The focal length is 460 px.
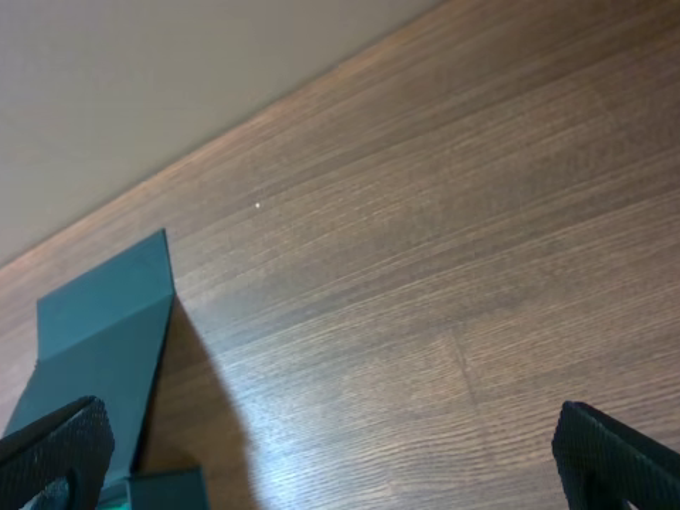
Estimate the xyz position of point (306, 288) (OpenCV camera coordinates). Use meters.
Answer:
(-0.029, 0.029, 0.402)

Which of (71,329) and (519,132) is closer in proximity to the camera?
(519,132)

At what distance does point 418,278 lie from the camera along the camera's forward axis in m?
0.365

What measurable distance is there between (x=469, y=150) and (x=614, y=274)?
0.143 m

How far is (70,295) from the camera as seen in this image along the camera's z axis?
1.714 ft

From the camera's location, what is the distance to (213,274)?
0.449 m

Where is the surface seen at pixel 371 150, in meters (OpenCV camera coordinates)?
(0.029, -0.094, 0.417)

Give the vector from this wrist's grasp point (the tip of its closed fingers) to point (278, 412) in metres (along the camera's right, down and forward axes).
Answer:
(-0.050, 0.096, 0.285)

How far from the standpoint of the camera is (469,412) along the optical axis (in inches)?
12.69

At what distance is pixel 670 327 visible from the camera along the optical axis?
291 millimetres

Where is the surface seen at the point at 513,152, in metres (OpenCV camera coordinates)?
(0.137, -0.081, 0.364)

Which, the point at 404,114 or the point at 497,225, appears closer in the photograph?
the point at 497,225

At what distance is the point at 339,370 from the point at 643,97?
0.308 m

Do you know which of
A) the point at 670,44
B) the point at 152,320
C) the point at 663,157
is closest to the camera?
the point at 663,157

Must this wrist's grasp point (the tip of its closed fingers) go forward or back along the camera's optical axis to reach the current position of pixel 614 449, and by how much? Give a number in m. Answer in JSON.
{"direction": "back", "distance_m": 0.018}

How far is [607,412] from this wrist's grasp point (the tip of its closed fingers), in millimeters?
268

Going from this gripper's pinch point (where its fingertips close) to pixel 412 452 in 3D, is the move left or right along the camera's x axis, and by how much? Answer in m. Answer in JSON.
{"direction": "right", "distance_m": 0.054}

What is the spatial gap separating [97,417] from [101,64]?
39.7cm

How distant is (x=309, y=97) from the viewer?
466 mm

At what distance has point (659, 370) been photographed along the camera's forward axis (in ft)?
0.941

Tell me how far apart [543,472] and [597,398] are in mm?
59

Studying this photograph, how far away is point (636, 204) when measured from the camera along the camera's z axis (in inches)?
12.54

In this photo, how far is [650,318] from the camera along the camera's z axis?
296 millimetres

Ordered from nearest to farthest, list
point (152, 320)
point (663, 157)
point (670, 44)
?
1. point (663, 157)
2. point (670, 44)
3. point (152, 320)

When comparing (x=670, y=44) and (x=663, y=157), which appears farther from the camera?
(x=670, y=44)

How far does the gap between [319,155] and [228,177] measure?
10.5 cm

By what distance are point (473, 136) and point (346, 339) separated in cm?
19.7
